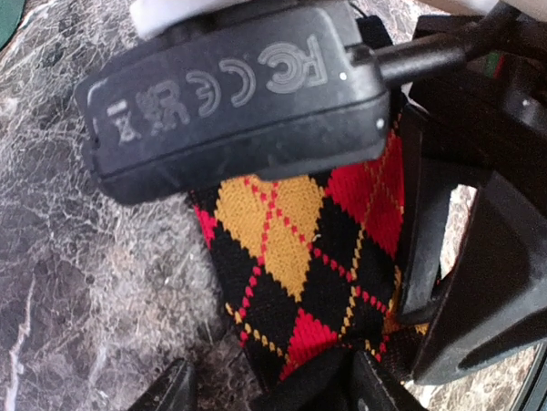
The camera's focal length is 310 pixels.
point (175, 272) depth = 4 inches.
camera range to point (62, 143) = 4 inches.
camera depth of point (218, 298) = 4 inches.
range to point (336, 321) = 4 inches.
